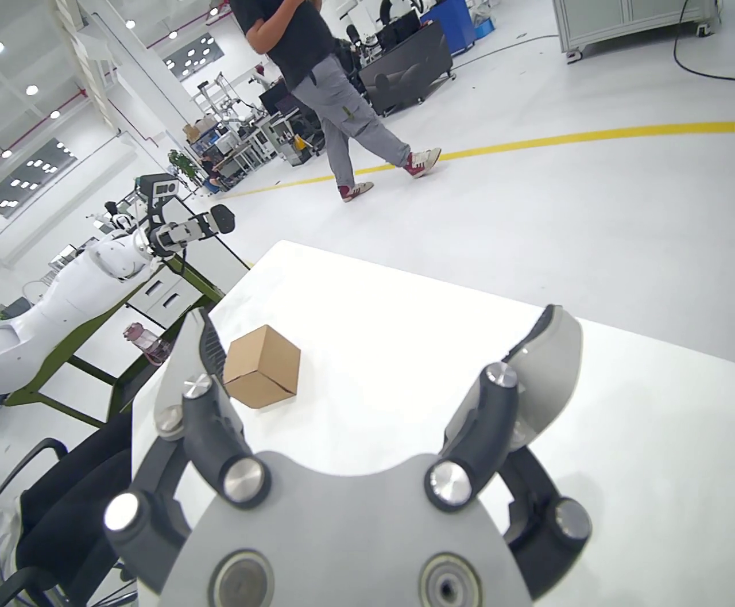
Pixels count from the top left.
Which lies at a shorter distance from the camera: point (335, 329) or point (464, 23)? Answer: point (335, 329)
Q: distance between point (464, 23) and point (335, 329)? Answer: 505.8 centimetres
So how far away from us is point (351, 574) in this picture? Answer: 4.2 centimetres
